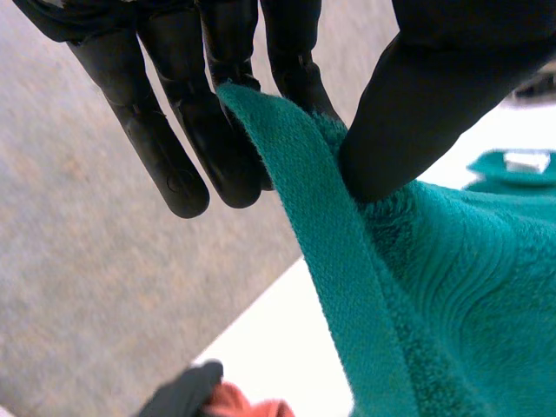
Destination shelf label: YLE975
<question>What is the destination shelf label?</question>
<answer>The destination shelf label is YLE975.</answer>
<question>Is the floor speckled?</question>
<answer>Yes, the floor has a speckled, mottled look.</answer>
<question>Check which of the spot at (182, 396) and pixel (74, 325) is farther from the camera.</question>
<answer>pixel (74, 325)</answer>
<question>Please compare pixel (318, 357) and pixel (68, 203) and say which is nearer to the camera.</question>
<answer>pixel (318, 357)</answer>
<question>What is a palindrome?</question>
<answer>A palindrome is a word or phrase that reads the same forwards and backwards.</answer>
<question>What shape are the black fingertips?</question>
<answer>Rounded</answer>
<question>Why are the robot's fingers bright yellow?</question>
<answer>They're black, not yellow.</answer>
